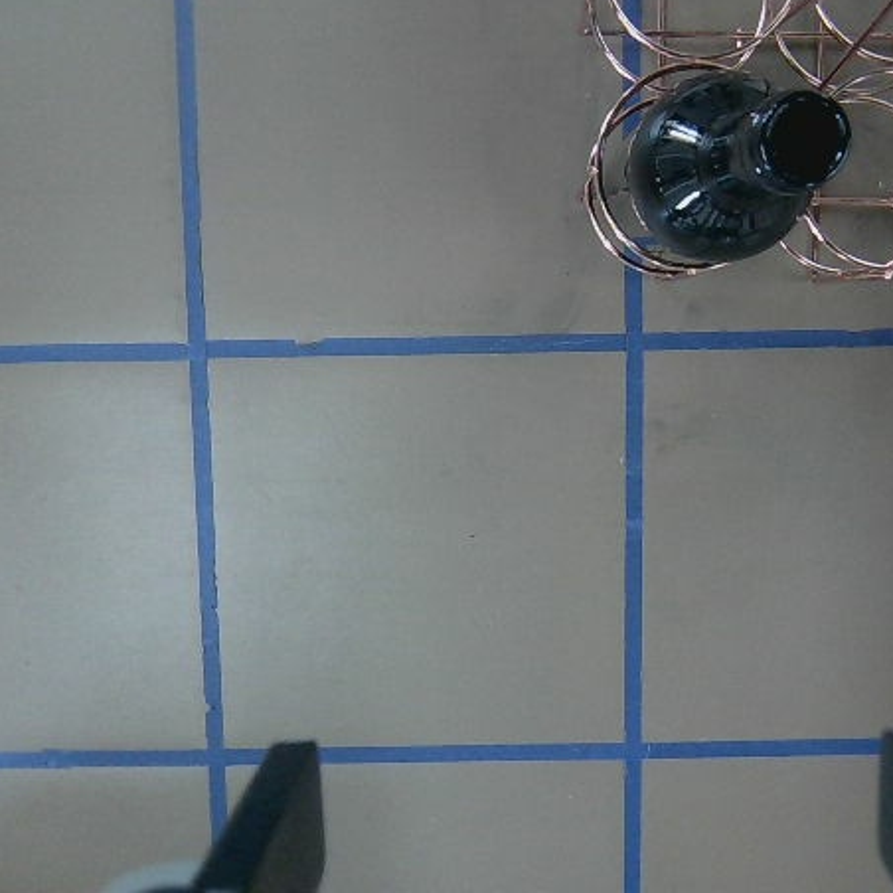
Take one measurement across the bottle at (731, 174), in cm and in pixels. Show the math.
True size ~ 6.8 cm
Edges: (710, 258), (756, 79)
Size in the image = sqrt((756 - 710)**2 + (258 - 79)**2) = 185 px
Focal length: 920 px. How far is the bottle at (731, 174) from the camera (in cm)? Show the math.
Distance = focal length * true size / size in the image = 920 * 6.8 / 185 = 33.8 cm
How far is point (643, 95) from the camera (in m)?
0.499
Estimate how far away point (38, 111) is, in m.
0.501
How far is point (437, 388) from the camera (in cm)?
51.7
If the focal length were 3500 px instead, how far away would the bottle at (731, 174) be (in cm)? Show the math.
Distance = focal length * true size / size in the image = 3500 * 6.8 / 185 = 128.6 cm
